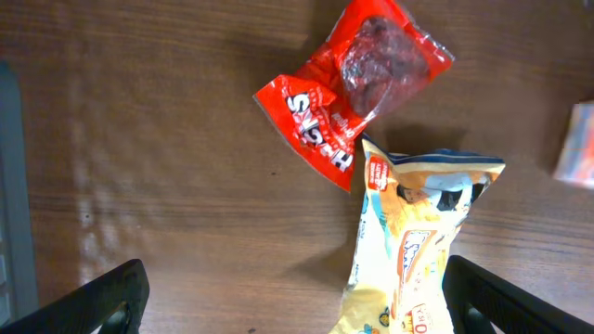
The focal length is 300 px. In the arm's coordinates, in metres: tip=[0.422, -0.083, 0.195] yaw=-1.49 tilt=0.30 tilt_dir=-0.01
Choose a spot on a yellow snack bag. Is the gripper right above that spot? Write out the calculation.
Yellow snack bag: at (419, 242)
Going straight down, the gripper lands at: (291, 170)
Error right in the image ≈ 0.106 m
Error up in the image ≈ -0.050 m
Image right, in the arm's axes = (cos(yaw), sin(yaw)) = (cos(-1.49), sin(-1.49)) = (0.081, -0.997)
Image up, in the arm's axes = (-sin(yaw), cos(yaw)) = (0.997, 0.081)
Move = error right · image right + error up · image up = 0.106 · (0.081, -0.997) + (-0.050) · (0.997, 0.081) = (-0.041, -0.110) m
Target = tip + move = (0.422, -0.083) + (-0.041, -0.110) = (0.381, -0.193) m
Distance to move = √((-0.041)² + (-0.110)²) = 0.117 m
Lined up (within 0.02 m)? 0.117 ≥ 0.02, so no
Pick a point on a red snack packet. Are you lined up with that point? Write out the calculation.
Red snack packet: at (353, 83)
Going straight down, the gripper lands at: (291, 170)
Error right in the image ≈ 0.051 m
Error up in the image ≈ 0.079 m
Image right, in the arm's axes = (cos(yaw), sin(yaw)) = (cos(-1.49), sin(-1.49)) = (0.081, -0.997)
Image up, in the arm's axes = (-sin(yaw), cos(yaw)) = (0.997, 0.081)
Move = error right · image right + error up · image up = 0.051 · (0.081, -0.997) + 0.079 · (0.997, 0.081) = (0.083, -0.044) m
Target = tip + move = (0.422, -0.083) + (0.083, -0.044) = (0.505, -0.127) m
Distance to move = √(0.083² + (-0.044)²) = 0.094 m
Lined up (within 0.02 m)? 0.094 ≥ 0.02, so no
